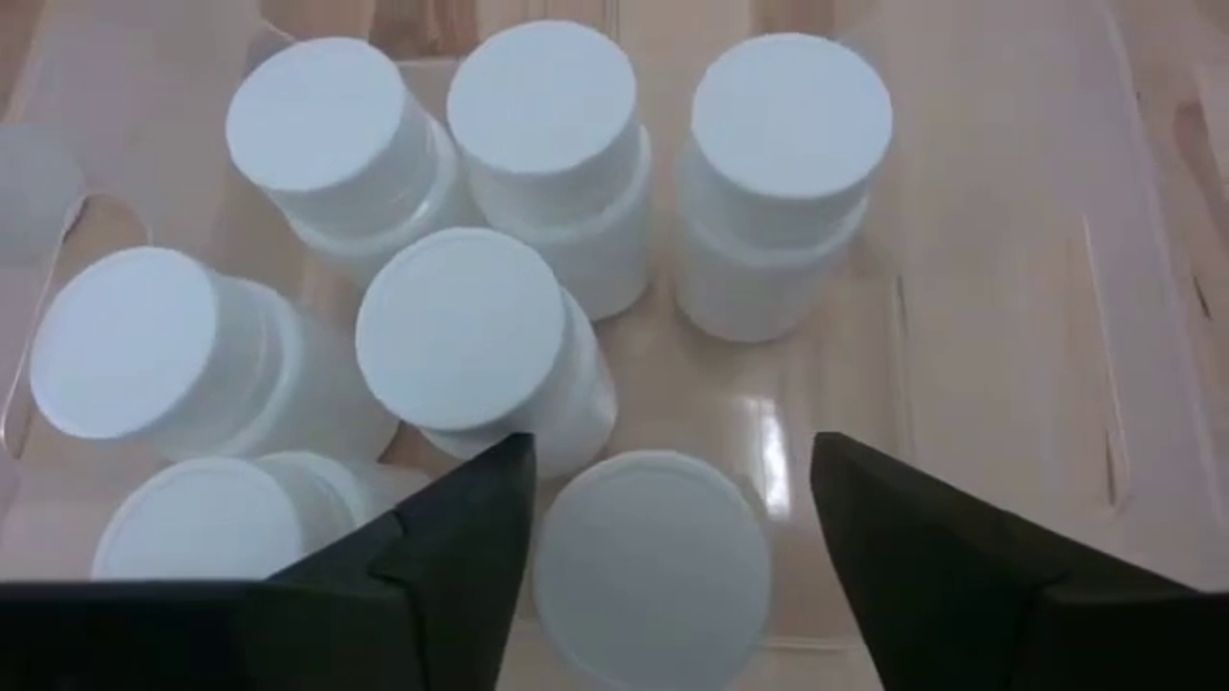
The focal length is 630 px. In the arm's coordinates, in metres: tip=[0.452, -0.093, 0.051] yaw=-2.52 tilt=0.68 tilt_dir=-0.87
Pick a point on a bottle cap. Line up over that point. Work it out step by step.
Bottle cap: pixel (650, 563)
Going straight down, the gripper lands at: (675, 456)
Gap right in the image: about -0.004 m
Gap up in the image: about -0.018 m
Image right, in the arm's axes = (cos(yaw), sin(yaw)) = (cos(-2.52), sin(-2.52)) = (-0.813, -0.582)
Image up, in the arm's axes = (-sin(yaw), cos(yaw)) = (0.582, -0.813)
Move = gap right * image right + gap up * image up = -0.004 * (-0.813, -0.582) + (-0.018) * (0.582, -0.813) = (-0.007, 0.017) m
New position = tip + move = (0.452, -0.093) + (-0.007, 0.017) = (0.445, -0.076) m
Length of the move = sqrt((-0.007)^2 + 0.017^2) = 0.018 m
Lined up to begin with (within 0.02 m)? 0.018 < 0.02, so yes
